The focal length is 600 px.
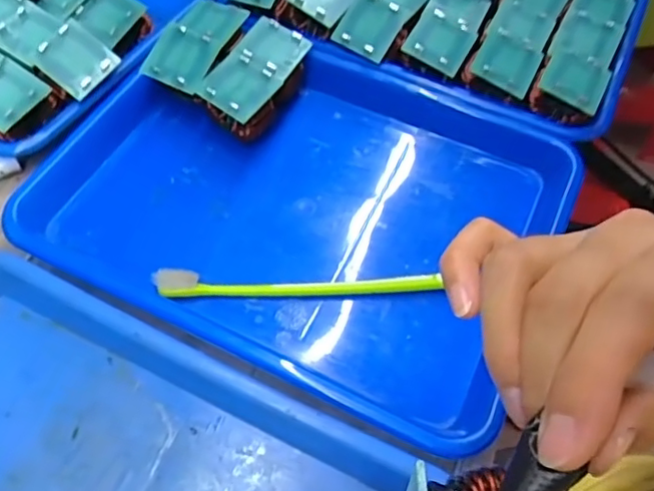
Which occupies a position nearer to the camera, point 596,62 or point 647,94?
point 596,62

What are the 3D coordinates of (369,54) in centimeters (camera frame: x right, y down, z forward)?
(3.2, -14.6, 46.0)

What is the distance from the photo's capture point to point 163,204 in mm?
417

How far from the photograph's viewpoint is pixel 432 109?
0.46 meters

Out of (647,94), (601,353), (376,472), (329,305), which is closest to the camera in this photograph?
(601,353)

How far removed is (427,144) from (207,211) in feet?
0.57

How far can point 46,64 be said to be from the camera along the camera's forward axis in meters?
0.42

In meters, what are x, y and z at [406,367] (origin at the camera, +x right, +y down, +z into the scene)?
(0.048, 0.073, 0.362)

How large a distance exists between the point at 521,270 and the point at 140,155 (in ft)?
1.12

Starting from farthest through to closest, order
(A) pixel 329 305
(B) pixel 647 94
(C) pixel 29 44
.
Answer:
1. (B) pixel 647 94
2. (C) pixel 29 44
3. (A) pixel 329 305

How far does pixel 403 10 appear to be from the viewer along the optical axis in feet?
1.53

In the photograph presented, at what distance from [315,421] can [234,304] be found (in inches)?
3.87

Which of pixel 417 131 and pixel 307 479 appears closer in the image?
pixel 307 479

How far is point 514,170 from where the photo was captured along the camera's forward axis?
0.44m

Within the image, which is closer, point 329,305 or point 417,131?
point 329,305

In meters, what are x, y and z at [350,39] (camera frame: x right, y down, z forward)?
(0.018, -0.159, 0.462)

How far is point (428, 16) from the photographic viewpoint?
1.532ft

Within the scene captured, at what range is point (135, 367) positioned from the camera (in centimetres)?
35.1

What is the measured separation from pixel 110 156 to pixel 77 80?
0.06 metres

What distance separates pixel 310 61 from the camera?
47.4 centimetres

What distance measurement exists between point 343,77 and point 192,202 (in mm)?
156

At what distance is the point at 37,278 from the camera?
35.1 cm

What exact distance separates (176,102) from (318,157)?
0.12 m
